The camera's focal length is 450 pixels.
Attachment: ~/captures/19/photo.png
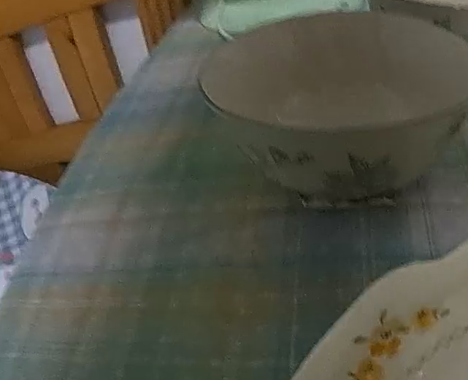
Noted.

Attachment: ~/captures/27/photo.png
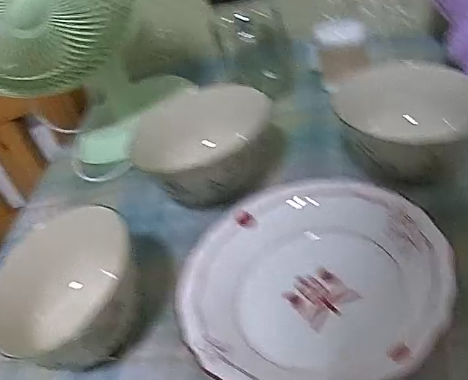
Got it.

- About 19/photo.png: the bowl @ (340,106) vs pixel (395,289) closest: Pixel (395,289).
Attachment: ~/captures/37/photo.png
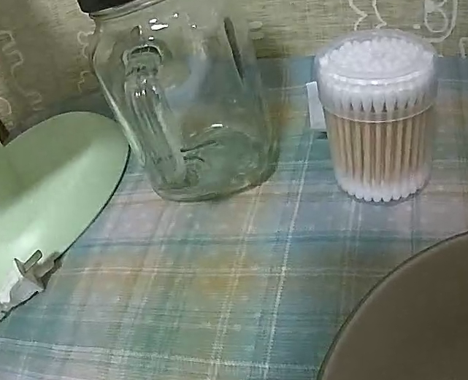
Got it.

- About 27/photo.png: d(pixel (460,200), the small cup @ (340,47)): 0.22 m.
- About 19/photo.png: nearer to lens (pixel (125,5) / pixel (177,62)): Pixel (177,62).
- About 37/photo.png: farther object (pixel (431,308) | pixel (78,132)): Pixel (78,132).
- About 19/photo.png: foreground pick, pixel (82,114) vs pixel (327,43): Pixel (327,43).
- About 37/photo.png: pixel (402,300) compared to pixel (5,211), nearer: Pixel (402,300).
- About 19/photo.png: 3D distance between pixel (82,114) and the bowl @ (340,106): 0.60 m.
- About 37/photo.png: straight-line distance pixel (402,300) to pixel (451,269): 0.02 m.
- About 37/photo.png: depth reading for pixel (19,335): 0.24 m.
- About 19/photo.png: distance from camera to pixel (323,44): 0.23 m.
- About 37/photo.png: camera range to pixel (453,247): 0.12 m.
